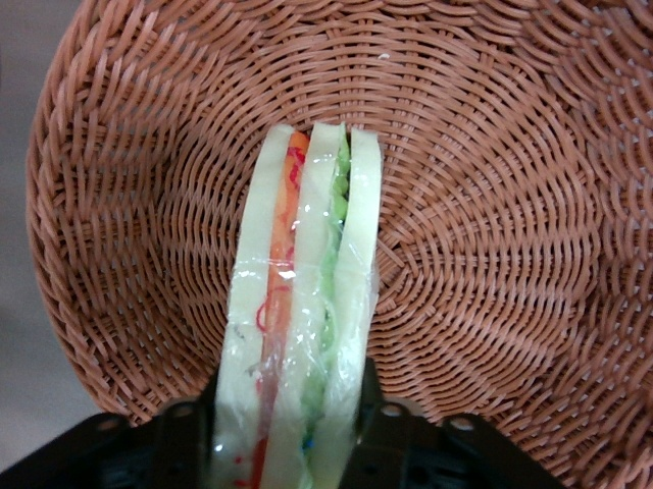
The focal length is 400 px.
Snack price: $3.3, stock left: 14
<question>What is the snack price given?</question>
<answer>$3.3</answer>
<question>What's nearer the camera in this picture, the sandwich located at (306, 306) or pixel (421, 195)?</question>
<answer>sandwich located at (306, 306)</answer>
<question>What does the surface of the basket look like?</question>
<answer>It has a woven texture, with strands running in rings around the center.</answer>
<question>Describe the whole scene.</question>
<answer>A black gripper holds a sandwich in clear plastic wrap over a round, reddish-brown woven basket. The sandwich has pale bread with orange-red and green fillings. A plain grey surface shows at the left side.</answer>
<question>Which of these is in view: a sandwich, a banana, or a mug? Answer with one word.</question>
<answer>Sandwich</answer>
